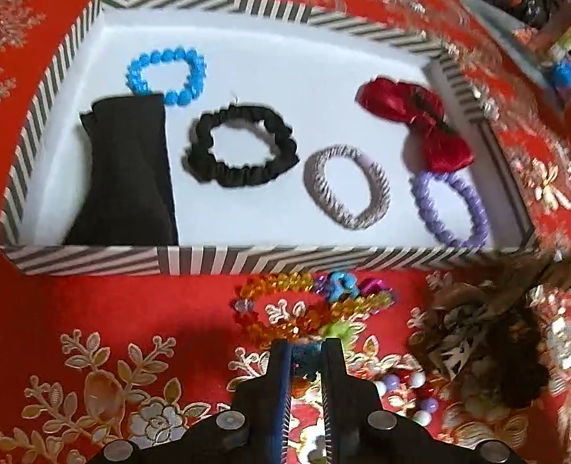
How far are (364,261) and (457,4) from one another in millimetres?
598

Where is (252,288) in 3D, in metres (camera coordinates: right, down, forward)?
(-0.017, 0.029, 0.185)

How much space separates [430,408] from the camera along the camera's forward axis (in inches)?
6.88

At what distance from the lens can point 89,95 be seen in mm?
215

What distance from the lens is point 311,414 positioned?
0.17 meters

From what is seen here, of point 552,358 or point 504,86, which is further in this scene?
point 504,86

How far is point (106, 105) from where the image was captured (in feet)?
0.59

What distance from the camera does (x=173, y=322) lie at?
0.557ft

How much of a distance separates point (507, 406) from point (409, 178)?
0.587 feet

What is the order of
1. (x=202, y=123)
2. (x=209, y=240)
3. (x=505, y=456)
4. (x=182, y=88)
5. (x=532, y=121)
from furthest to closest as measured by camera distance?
(x=532, y=121) → (x=182, y=88) → (x=202, y=123) → (x=209, y=240) → (x=505, y=456)

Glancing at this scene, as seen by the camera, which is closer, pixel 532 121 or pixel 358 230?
pixel 358 230

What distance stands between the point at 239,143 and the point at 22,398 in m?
0.19

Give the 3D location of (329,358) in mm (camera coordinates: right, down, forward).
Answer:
(13, 38, 104)

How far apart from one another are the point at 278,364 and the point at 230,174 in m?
0.13

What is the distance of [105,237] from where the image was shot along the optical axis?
0.481 feet

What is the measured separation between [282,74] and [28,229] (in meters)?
0.21

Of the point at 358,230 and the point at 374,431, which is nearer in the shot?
the point at 374,431

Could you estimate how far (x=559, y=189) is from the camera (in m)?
0.33

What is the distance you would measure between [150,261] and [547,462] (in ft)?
0.99

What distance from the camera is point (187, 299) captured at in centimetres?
17.7

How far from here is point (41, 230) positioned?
16.7 cm

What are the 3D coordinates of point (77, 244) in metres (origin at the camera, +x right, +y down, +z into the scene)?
(-0.093, 0.004, 0.143)

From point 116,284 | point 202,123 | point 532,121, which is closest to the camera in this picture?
point 116,284
